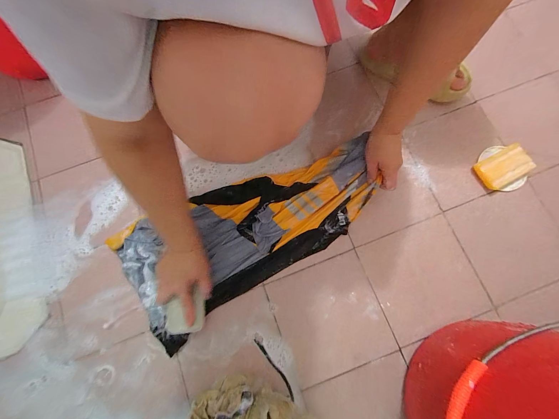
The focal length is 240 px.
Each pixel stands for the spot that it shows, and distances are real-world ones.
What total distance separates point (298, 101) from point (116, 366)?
1.854ft

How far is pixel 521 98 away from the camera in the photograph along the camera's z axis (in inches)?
21.55

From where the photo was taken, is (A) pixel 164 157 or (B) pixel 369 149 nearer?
(A) pixel 164 157

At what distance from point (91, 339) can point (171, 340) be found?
0.164 meters

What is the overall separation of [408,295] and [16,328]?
2.526ft

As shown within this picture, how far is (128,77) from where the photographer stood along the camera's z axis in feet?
0.654

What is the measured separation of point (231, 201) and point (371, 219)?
30.1cm

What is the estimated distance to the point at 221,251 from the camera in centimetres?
48.9

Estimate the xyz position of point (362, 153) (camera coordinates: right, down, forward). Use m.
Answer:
(0.159, -0.107, 0.453)

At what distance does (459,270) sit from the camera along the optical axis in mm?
470

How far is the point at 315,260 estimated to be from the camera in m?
0.491

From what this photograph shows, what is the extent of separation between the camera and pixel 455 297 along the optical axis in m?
0.457

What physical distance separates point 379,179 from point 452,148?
0.223m

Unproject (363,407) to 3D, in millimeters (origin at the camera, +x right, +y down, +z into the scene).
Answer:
(148, 349, 416)

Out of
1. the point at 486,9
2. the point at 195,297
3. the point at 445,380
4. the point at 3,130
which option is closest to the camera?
the point at 486,9

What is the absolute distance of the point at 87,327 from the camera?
46.1cm

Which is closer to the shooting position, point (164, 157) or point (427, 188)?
point (164, 157)

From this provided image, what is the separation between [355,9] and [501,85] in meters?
0.588

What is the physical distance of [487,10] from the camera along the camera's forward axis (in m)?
0.240

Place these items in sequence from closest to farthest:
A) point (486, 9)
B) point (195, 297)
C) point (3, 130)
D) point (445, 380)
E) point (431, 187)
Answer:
1. point (486, 9)
2. point (445, 380)
3. point (195, 297)
4. point (431, 187)
5. point (3, 130)

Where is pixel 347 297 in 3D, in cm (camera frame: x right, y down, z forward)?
(13.5, 17.4, 46.8)

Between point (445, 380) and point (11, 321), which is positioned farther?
point (11, 321)

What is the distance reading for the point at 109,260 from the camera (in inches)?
19.50
